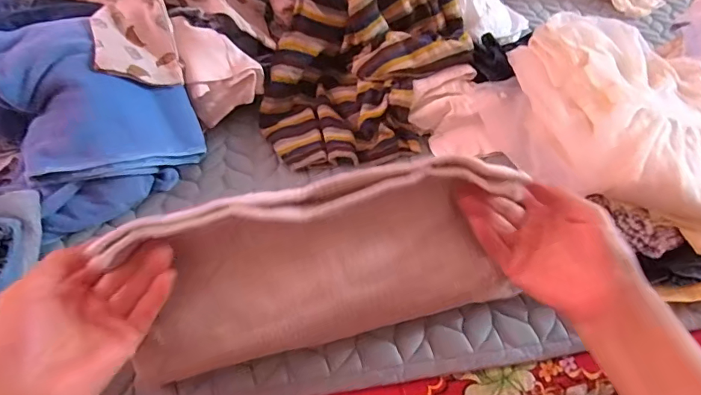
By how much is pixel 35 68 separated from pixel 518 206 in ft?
1.541

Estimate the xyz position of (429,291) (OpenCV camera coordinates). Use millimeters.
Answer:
(66, 78, 384)

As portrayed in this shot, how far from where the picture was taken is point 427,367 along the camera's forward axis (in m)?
0.407

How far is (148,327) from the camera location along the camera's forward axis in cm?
34.4

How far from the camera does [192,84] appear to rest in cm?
56.0

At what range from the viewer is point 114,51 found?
1.617 ft

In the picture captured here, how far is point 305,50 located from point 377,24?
0.098 metres

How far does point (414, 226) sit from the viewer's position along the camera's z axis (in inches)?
14.58

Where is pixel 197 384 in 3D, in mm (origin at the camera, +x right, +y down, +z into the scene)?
(-125, 154, 395)

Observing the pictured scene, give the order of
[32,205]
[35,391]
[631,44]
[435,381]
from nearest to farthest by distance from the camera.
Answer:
[35,391] → [435,381] → [32,205] → [631,44]

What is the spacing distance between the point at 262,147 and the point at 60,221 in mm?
224

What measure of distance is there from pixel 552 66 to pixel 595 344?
31.6cm

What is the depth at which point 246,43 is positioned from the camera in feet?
2.057

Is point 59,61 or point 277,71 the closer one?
point 59,61

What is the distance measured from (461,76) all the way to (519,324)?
319 mm

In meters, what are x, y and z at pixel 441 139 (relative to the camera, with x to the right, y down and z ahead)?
(0.117, -0.074, 0.585)

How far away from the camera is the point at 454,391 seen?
404mm

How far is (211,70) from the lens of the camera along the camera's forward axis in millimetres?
564

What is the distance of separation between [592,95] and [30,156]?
22.56 inches

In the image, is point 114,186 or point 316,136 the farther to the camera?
point 316,136

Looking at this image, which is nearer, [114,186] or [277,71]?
[114,186]

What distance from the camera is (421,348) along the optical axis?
415 millimetres

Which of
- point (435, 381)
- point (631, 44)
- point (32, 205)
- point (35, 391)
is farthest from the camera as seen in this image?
point (631, 44)
